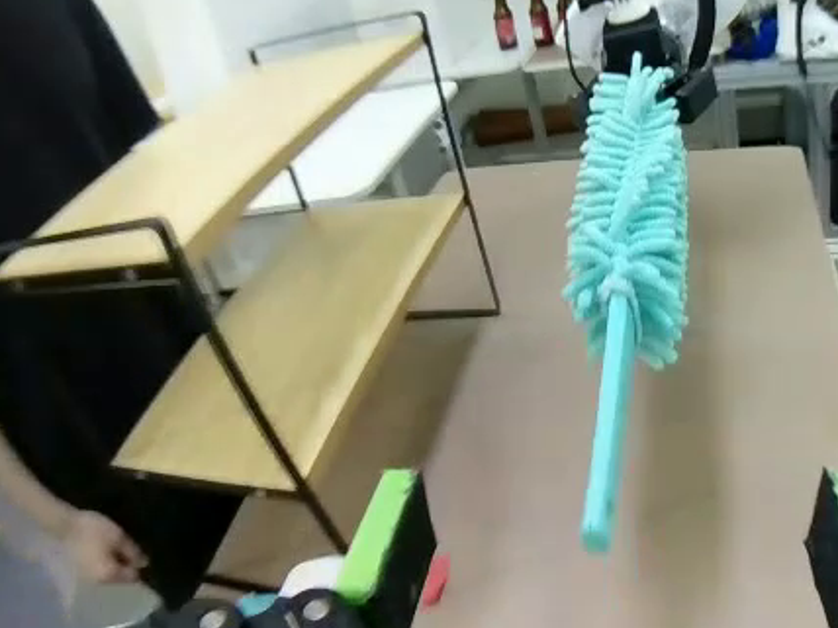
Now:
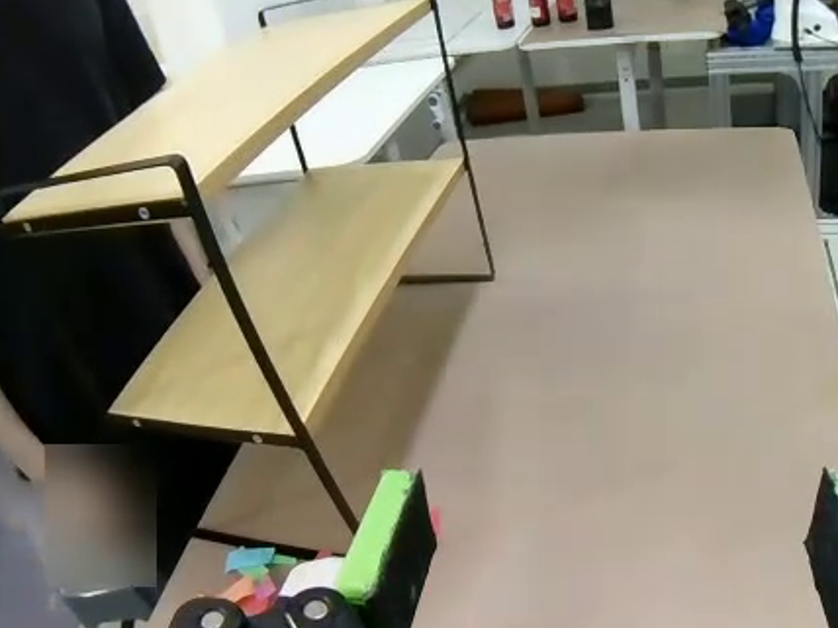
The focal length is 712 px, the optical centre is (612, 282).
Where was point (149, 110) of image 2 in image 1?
[138, 157]
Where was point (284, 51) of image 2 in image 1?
[277, 89]
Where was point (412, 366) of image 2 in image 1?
[418, 406]
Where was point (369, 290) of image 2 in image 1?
[368, 337]
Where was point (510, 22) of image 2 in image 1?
[512, 43]
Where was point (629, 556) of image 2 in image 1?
[641, 600]
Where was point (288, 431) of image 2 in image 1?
[290, 486]
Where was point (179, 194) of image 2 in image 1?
[163, 258]
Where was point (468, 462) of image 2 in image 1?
[477, 505]
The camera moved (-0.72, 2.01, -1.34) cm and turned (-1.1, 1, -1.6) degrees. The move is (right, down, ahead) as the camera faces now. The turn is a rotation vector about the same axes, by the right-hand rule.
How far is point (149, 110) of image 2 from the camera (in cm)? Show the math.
Match in image 1: (138, 157)
Lens distortion: too large to triangulate
Depth ≈ 48.1 cm
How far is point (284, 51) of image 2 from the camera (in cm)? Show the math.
Match in image 1: (277, 89)
Lens distortion: too large to triangulate
Depth ≈ 54.1 cm
